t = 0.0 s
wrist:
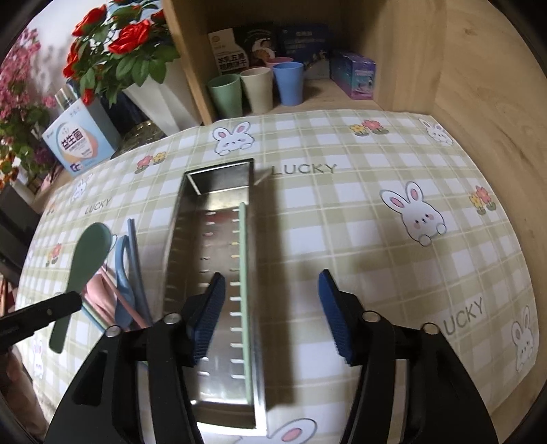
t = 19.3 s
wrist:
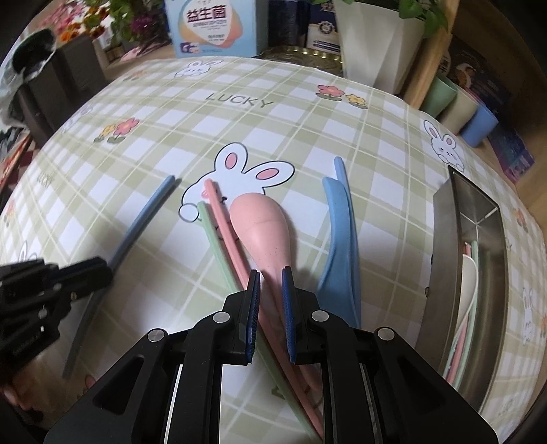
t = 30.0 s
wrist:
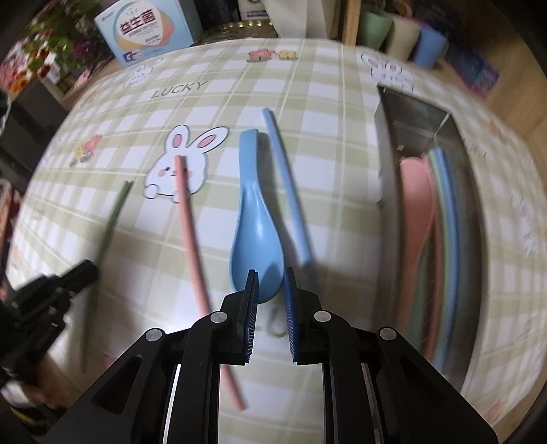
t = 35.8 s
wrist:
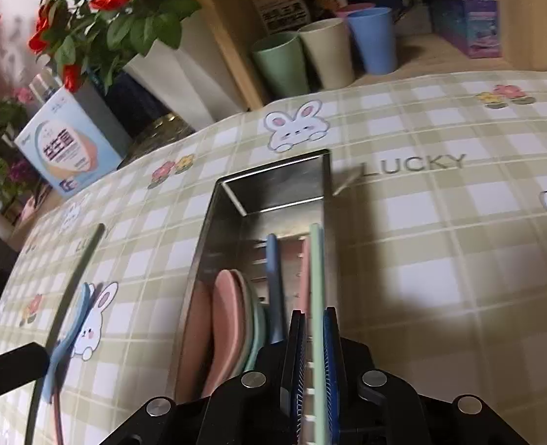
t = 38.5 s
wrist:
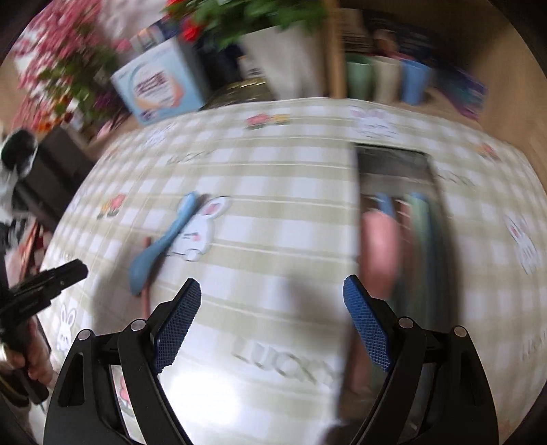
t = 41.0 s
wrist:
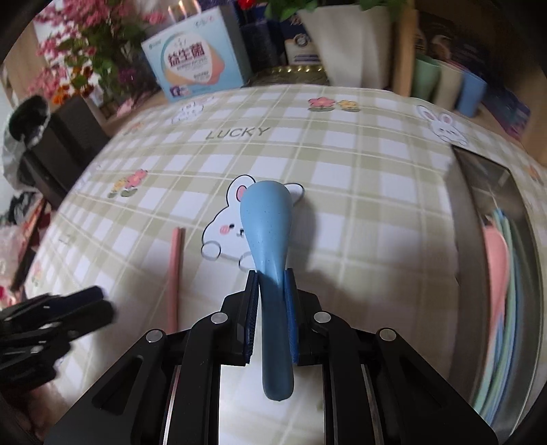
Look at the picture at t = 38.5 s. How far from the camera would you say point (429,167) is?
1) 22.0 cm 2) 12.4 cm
1) 22.0 cm
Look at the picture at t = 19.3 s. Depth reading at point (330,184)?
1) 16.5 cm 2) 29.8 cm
1) 16.5 cm
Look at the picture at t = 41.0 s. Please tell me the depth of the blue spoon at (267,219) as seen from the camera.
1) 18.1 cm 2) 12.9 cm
2) 12.9 cm
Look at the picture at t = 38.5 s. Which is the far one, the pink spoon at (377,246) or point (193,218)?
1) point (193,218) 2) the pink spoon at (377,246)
1) point (193,218)
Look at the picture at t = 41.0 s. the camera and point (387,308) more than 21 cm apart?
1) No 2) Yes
1) No
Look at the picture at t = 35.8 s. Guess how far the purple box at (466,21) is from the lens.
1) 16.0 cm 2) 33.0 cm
2) 33.0 cm
